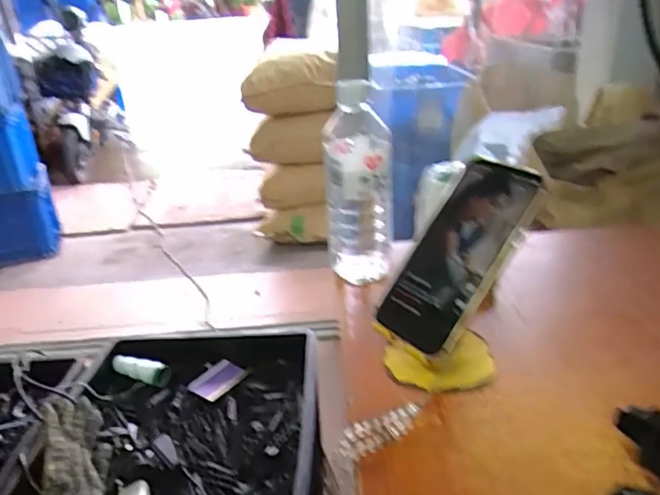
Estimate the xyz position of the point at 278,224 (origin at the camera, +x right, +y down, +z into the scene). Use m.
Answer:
(-0.219, -0.096, 2.228)

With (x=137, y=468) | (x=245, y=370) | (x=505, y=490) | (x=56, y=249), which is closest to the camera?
(x=505, y=490)

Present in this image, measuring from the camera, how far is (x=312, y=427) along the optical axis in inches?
33.03

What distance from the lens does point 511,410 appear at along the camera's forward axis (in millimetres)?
413

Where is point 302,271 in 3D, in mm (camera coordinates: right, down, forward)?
(-99, 84, 1882)

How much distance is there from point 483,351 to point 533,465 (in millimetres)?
120

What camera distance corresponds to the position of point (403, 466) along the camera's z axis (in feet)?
1.18

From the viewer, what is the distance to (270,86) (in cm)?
190.6

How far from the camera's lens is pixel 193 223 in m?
2.53

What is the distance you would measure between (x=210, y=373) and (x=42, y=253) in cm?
155.3

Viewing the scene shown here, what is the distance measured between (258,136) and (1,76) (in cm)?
99.6

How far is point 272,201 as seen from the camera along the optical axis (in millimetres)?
2214

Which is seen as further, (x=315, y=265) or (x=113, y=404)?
(x=315, y=265)

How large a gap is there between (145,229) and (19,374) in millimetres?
1594

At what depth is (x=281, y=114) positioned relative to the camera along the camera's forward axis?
77.74 inches

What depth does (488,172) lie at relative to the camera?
448 mm

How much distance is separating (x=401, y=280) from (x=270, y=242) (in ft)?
5.65

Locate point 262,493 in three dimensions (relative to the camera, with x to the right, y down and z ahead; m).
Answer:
(-0.097, 0.355, 0.765)

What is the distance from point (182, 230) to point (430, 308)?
2255 millimetres

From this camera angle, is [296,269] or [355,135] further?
[296,269]

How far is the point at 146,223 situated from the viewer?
8.297ft

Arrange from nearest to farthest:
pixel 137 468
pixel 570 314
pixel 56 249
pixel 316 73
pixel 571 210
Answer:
pixel 570 314, pixel 137 468, pixel 571 210, pixel 316 73, pixel 56 249

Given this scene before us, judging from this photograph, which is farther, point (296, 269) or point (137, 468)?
point (296, 269)
